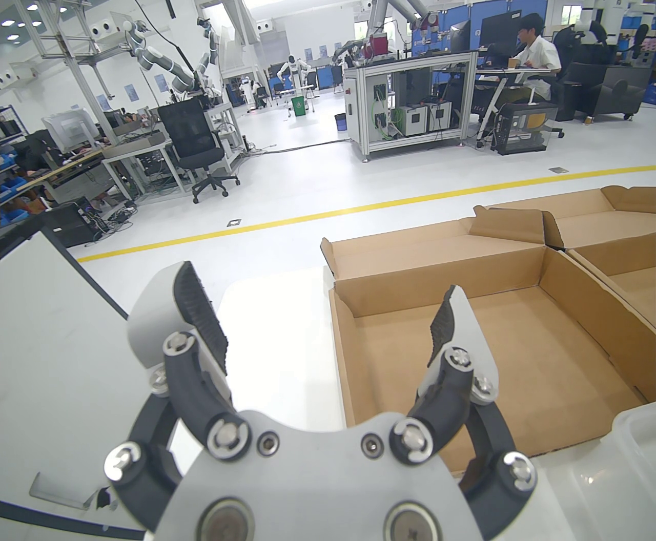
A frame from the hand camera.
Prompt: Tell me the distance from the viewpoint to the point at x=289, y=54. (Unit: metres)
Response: 5.42m

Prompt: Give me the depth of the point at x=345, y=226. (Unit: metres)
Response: 1.91m

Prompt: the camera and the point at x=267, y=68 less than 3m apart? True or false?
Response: false

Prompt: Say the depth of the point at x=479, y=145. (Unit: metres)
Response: 2.68m

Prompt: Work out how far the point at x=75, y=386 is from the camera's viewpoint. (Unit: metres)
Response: 0.39m

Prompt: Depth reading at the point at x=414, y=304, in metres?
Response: 0.37m

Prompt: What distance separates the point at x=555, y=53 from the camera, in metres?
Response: 2.14m

